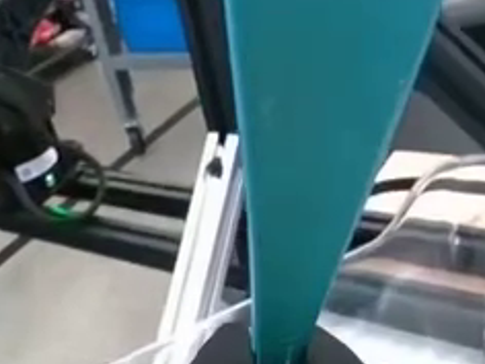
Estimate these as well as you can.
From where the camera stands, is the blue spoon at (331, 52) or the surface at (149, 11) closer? the blue spoon at (331, 52)
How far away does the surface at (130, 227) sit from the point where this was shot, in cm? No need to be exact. 46 cm
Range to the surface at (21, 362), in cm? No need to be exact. 157 cm
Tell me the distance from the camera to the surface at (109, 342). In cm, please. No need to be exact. 158 cm
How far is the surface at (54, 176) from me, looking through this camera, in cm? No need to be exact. 52 cm
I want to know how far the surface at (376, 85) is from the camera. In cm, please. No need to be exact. 7 cm
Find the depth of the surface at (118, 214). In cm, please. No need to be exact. 50 cm
